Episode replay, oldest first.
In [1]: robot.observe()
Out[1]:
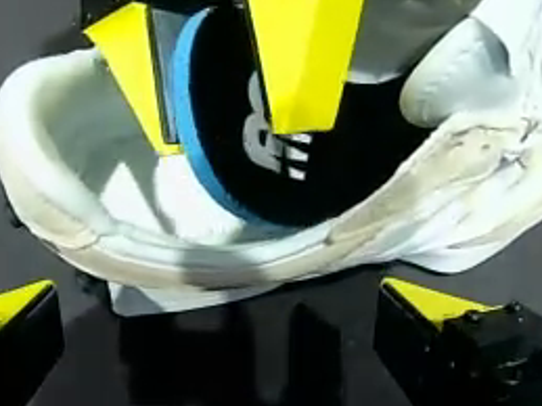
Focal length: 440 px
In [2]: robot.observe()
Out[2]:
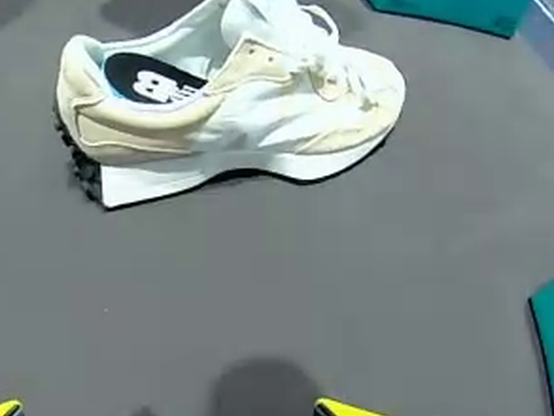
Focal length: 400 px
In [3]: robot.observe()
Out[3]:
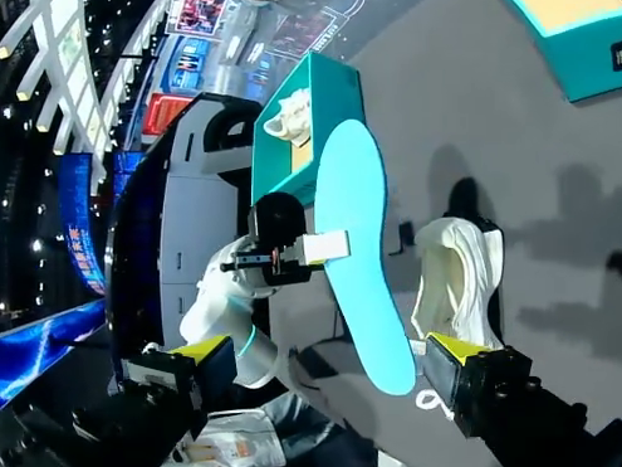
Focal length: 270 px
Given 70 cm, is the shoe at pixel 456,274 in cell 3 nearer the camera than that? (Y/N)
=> Y.
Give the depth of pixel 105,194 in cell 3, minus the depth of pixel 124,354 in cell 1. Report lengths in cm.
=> 481.2
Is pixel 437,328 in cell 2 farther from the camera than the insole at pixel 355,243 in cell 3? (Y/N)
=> Y.
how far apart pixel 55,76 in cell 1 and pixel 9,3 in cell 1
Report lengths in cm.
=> 19.4
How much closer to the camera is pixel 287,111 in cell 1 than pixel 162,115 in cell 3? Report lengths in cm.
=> 576.1
